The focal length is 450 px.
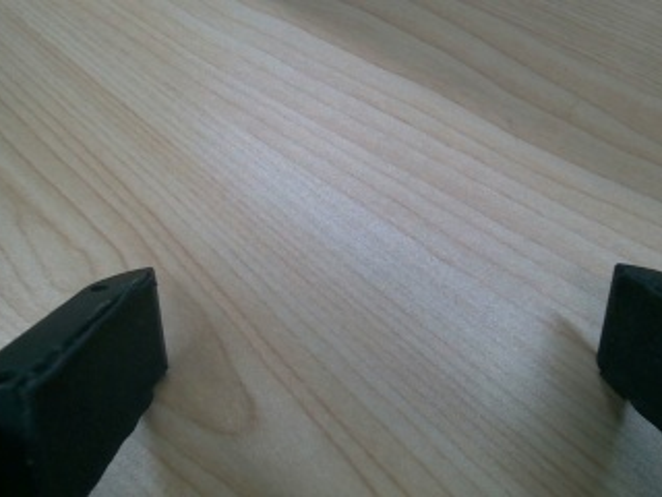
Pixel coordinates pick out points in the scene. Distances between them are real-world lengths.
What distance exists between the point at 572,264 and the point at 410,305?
4.2cm

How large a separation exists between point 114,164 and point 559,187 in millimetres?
121

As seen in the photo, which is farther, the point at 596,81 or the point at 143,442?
the point at 596,81

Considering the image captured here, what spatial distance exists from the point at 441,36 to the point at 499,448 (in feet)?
0.403

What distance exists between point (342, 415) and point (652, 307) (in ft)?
0.200

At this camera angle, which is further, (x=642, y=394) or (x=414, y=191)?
(x=414, y=191)

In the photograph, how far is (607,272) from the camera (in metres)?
0.108

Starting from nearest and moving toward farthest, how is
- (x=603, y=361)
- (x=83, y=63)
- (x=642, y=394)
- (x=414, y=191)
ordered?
(x=642, y=394) < (x=603, y=361) < (x=414, y=191) < (x=83, y=63)

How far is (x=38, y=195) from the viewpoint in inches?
4.76

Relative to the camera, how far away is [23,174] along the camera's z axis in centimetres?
12.4

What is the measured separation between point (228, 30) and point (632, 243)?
13.6cm

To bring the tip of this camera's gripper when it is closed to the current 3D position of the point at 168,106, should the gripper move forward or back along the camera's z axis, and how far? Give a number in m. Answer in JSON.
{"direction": "forward", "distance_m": 0.022}

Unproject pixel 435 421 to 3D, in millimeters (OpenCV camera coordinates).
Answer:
(22, 36, 94)

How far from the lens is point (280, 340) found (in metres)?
0.103

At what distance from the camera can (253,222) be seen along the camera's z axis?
0.116 meters

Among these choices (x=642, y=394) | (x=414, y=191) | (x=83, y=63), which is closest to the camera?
(x=642, y=394)

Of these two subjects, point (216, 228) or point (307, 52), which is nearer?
point (216, 228)

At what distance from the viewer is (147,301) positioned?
7.9 centimetres

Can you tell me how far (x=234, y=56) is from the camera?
0.468 feet

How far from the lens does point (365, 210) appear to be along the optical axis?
0.384ft

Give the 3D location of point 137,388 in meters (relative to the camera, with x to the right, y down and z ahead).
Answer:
(-0.032, 0.023, 0.075)

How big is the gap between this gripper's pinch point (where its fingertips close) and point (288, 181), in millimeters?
35

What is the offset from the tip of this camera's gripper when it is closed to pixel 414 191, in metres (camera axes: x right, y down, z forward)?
(0.011, -0.022, 0.007)

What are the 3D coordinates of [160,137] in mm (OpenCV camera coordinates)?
(-49, -32, 129)

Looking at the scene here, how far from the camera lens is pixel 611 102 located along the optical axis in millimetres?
131

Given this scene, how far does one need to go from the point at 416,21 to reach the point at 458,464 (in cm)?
13.3

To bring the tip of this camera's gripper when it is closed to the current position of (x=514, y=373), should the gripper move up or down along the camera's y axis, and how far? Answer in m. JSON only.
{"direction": "down", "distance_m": 0.021}
